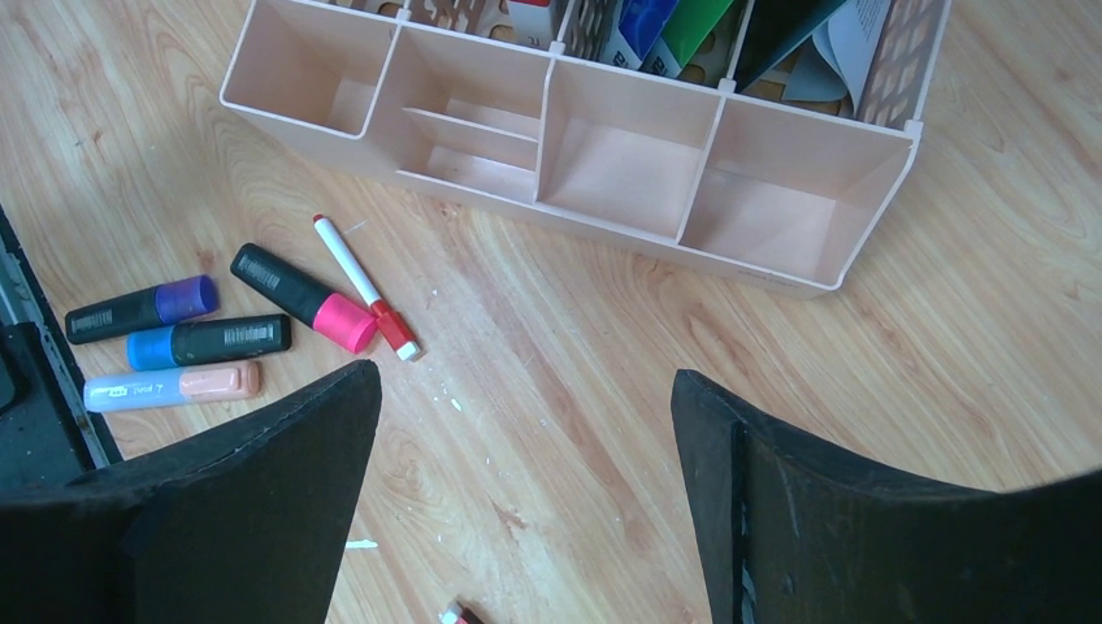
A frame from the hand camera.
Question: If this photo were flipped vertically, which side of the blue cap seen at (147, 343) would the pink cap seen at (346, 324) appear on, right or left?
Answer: right

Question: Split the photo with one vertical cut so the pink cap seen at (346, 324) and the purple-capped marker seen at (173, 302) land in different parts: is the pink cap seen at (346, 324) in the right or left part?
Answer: right

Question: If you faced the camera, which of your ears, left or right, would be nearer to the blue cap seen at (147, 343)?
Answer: right

